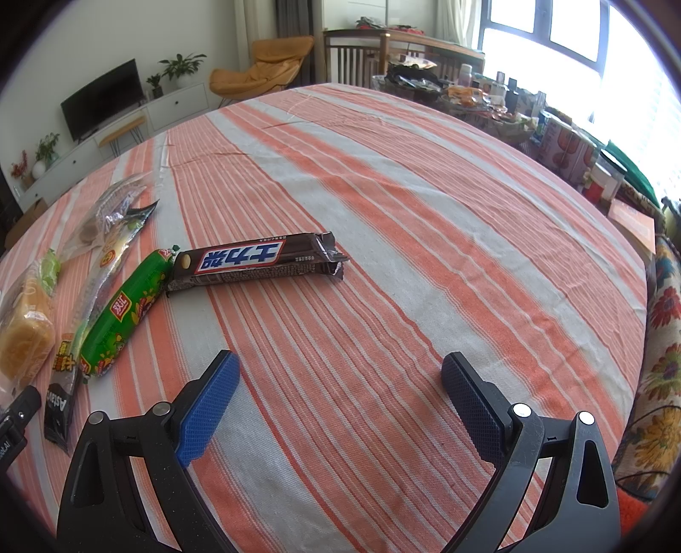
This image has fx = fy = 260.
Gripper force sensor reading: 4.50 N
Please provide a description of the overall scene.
Several packaged snacks lie on a table covered with a striped red and white cloth, with the open jaws of a gripper in the foreground. Behind the table is a bright room containing a television on a white cabinet, potted plants, a tan chair and a cluttered surface near a window.
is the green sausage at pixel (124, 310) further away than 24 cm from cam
No
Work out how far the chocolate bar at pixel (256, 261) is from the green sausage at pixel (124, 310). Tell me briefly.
My estimate is 8.6 cm.
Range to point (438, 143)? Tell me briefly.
Maybe 26.3 cm.
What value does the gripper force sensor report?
4.50 N
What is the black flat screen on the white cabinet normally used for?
Watching video programmes
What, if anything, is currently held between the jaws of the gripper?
Nothing
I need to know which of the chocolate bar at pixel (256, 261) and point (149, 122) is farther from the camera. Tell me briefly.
That would be point (149, 122).
